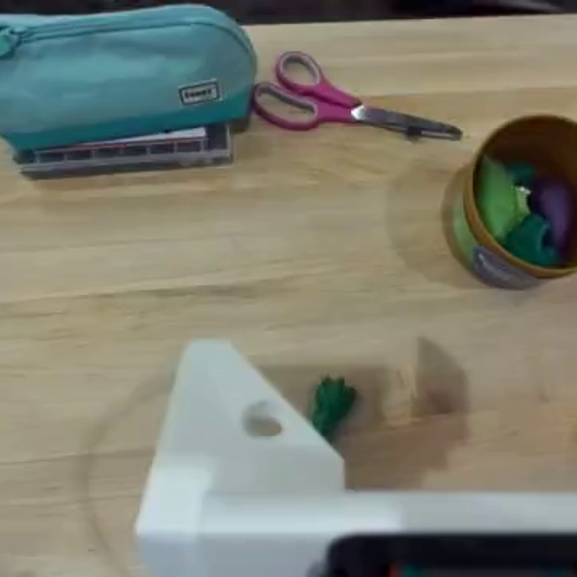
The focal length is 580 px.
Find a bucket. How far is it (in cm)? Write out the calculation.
Pixel: (548, 143)
Edges: (499, 129), (571, 273)
Apparent size = √((571 - 499)² + (273 - 129)²) = 161 px
Actual size ≈ 15.8 cm
Distance = focal length × actual size / apparent size = 580 × 15.8 / 161 = 56.9 cm
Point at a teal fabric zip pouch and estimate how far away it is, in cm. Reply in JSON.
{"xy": [100, 77], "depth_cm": 51.2}
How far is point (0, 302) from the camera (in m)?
0.536
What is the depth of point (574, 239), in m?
0.590
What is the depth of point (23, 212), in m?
0.568
